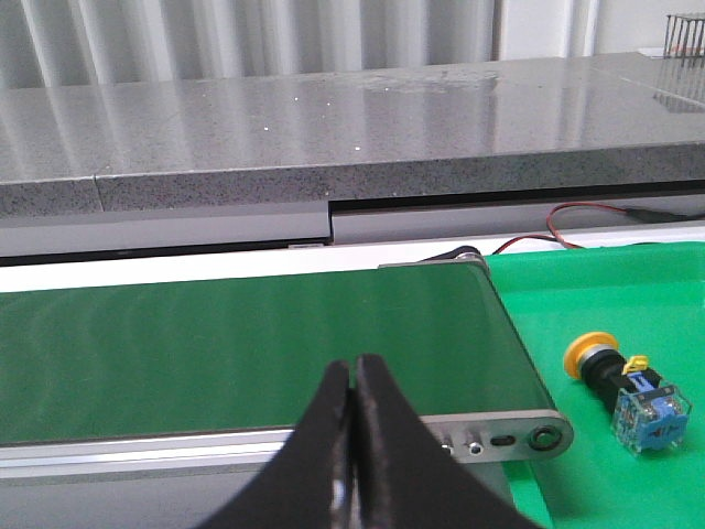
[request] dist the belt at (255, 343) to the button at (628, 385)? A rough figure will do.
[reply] Around 204 mm
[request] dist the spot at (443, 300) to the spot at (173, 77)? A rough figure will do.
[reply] Around 849 mm
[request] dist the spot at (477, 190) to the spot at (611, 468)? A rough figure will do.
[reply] Around 272 mm
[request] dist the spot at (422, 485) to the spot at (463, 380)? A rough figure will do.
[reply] Around 197 mm
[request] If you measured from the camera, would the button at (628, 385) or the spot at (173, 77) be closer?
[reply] The button at (628, 385)
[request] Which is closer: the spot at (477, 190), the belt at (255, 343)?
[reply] The belt at (255, 343)
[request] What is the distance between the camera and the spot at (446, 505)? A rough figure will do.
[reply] Around 64 mm
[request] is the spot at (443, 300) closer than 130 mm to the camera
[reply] No
